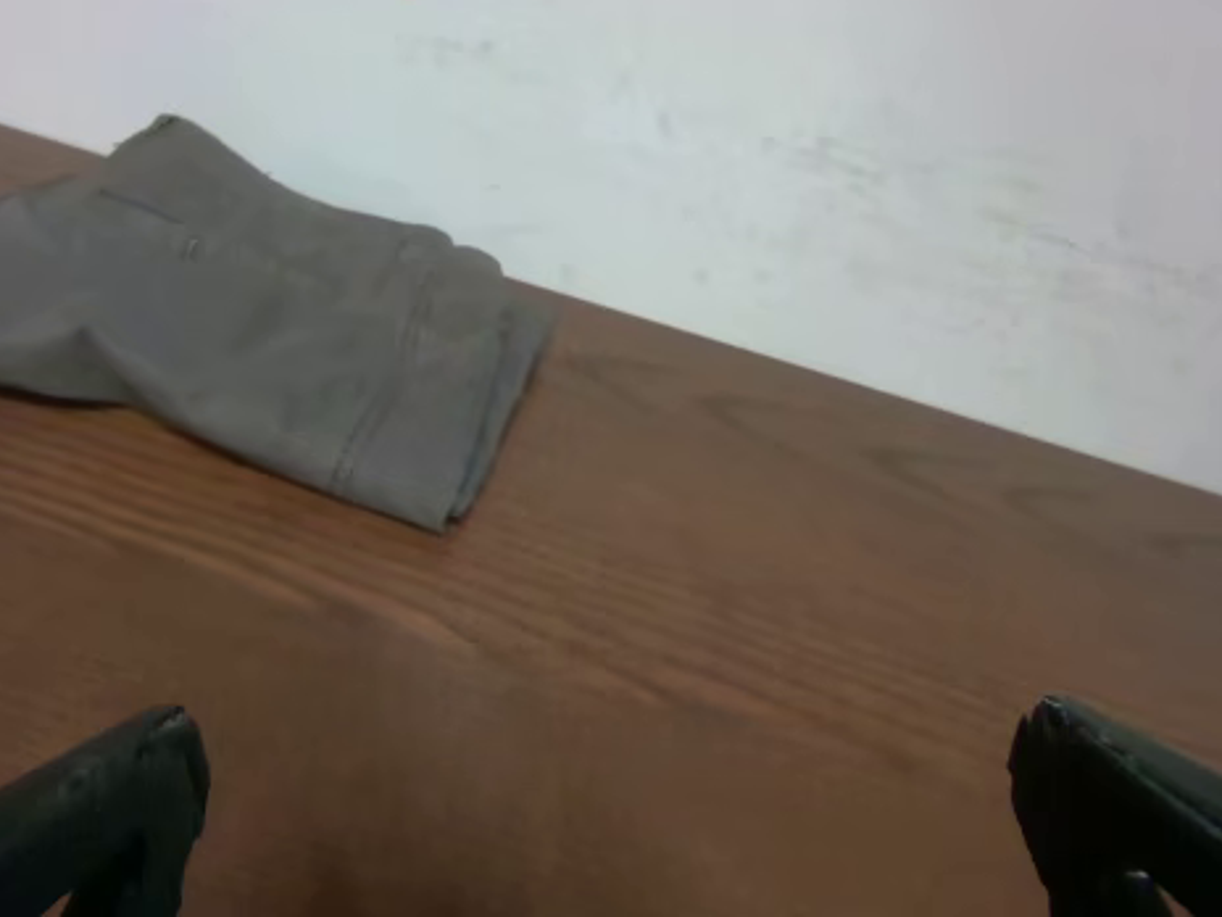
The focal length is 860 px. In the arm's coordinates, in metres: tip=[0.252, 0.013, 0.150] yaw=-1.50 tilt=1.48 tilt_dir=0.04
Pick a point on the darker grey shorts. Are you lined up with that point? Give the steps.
Darker grey shorts: pixel (164, 288)
Spot straight below the gripper: below the image
Gap right in the image ≈ -0.186 m
Gap up in the image ≈ 0.324 m
Image right, in the arm's axes = (cos(yaw), sin(yaw)) = (cos(-1.50), sin(-1.50)) = (0.071, -0.997)
Image up, in the arm's axes = (-sin(yaw), cos(yaw)) = (0.997, 0.071)
Move = gap right × image right + gap up × image up = -0.186 × (0.071, -0.997) + 0.324 × (0.997, 0.071) = (0.310, 0.208) m
New position = tip + move = (0.252, 0.013) + (0.310, 0.208) = (0.562, 0.221) m
Length of the move = √(0.310² + 0.208²) = 0.373 m
Lined up (within 0.02 m)? 0.373 ≥ 0.02, so no
